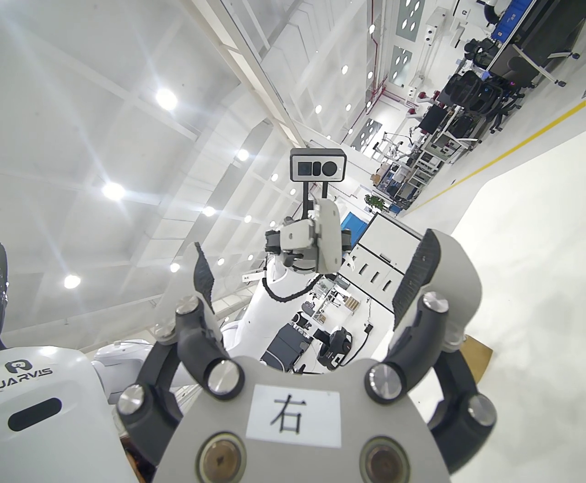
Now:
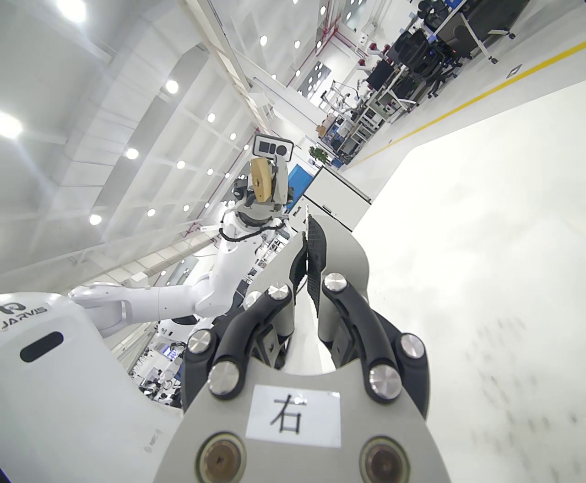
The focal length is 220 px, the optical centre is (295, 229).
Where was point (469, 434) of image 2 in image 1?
out of view
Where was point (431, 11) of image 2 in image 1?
[479, 50]
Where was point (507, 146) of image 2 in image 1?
out of view
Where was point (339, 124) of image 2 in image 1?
[394, 171]
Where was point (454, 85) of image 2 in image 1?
[520, 116]
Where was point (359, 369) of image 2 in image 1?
on the gripper
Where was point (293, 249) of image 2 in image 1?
moved
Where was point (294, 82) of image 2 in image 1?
[347, 139]
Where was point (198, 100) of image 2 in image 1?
[262, 165]
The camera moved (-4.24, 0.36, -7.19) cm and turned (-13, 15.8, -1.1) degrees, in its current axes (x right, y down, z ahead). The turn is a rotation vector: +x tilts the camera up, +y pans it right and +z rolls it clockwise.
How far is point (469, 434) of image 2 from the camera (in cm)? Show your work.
In image 1: out of view, so can't triangulate
Depth by eye ~ 15.8 cm
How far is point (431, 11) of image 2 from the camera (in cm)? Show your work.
In image 1: (479, 50)
Lens distortion: too large to triangulate
Depth by eye ~ 302.8 cm
